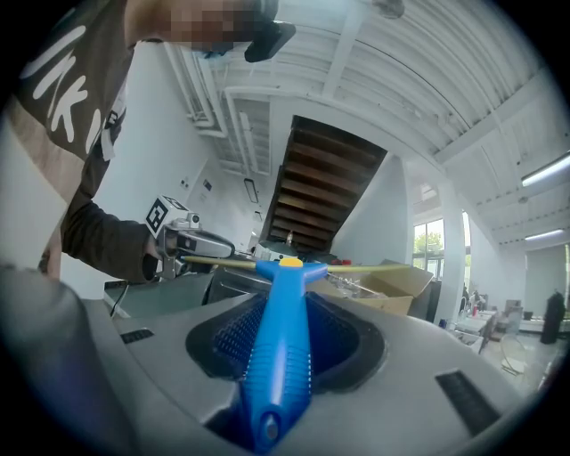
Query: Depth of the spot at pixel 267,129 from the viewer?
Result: Roughly 5.7 ft.
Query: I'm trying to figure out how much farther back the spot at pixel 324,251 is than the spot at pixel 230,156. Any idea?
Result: Roughly 1.4 ft.
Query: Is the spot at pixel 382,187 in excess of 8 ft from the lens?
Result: No.
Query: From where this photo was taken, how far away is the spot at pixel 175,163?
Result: Roughly 4.5 ft.
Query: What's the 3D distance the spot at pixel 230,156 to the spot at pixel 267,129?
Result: Roughly 3.3 ft.
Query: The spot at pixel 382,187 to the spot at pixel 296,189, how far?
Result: Roughly 4.1 ft.
